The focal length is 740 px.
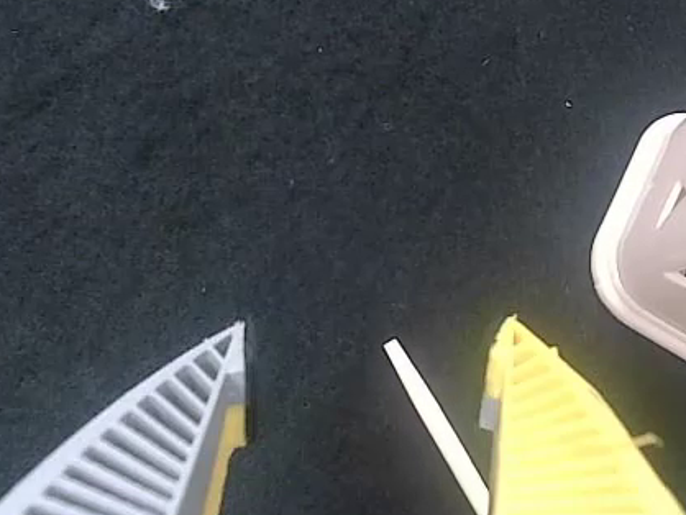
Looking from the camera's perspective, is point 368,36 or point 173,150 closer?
point 173,150

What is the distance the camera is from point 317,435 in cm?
19.0

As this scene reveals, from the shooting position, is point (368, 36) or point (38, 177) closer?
point (38, 177)

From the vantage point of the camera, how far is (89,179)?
196 millimetres

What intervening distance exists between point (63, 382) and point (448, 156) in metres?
0.121

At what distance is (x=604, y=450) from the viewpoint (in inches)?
3.99

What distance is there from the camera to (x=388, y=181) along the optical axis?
212 mm

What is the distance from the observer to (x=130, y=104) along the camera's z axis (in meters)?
0.203

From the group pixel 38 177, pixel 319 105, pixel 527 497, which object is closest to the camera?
pixel 527 497

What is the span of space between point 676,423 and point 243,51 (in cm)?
16.0

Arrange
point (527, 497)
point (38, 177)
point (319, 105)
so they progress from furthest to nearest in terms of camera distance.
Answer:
point (319, 105) → point (38, 177) → point (527, 497)

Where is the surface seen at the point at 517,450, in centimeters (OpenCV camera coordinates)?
(2.4, 2.7, 10.5)

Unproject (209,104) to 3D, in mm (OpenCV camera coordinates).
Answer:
(-37, -43, 208)

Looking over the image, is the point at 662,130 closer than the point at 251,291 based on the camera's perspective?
No

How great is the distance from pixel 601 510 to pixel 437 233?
12.6 cm

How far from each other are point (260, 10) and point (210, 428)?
0.488 ft

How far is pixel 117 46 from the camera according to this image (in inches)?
8.13

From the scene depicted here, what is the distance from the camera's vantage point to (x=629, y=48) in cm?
24.0

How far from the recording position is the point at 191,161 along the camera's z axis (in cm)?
20.2

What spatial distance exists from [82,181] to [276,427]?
8.2 cm

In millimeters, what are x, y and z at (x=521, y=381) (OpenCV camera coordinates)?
(28, 19, 119)

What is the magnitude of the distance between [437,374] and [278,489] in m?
0.051

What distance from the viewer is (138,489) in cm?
9.0
